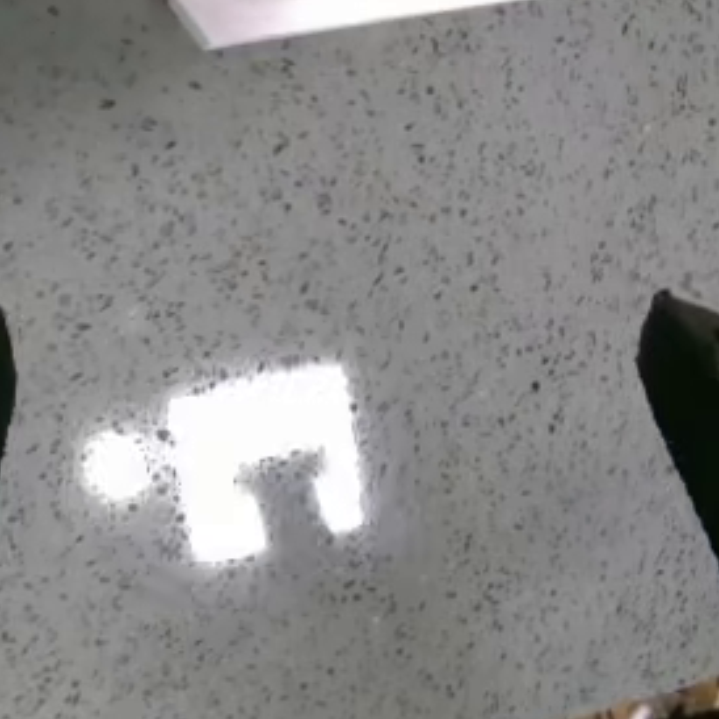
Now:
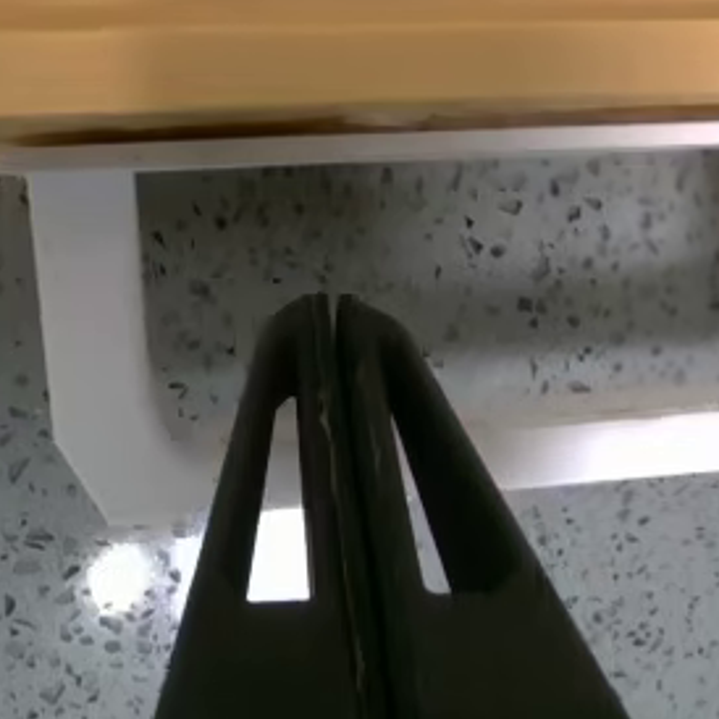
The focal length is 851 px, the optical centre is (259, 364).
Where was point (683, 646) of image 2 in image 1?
[558, 174]
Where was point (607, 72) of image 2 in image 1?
out of view
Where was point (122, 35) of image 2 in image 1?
out of view
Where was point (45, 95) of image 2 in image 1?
out of view
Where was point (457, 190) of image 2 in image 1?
out of view
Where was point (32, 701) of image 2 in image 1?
[156, 236]
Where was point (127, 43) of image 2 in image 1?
out of view
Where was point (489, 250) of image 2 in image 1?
out of view
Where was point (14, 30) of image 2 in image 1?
out of view
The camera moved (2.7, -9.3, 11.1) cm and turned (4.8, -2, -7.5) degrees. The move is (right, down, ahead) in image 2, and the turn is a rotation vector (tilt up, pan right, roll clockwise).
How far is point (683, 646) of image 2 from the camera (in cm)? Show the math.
In image 1: (558, 174)
Lens distortion: small
With the camera's turn undone = (558, 174) rotated by (-4.8, 2, 7.5) degrees = (605, 288)
Parallax in y = 288 − 646 = -358 px
Pixels from centre = 288 − 364 = -76 px
Depth = (focal length × move down − pixels from centre × move ahead) / parallax = (851 × (-9.3) − (-76) × 11.1) / (-358) = (-7914.3 − (-843.6)) / (-358) = -7070.7 / (-358) = 19.8 cm
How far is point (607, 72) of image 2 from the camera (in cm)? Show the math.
In image 1: out of view, so can't triangulate
Depth ≈ 8.7 cm
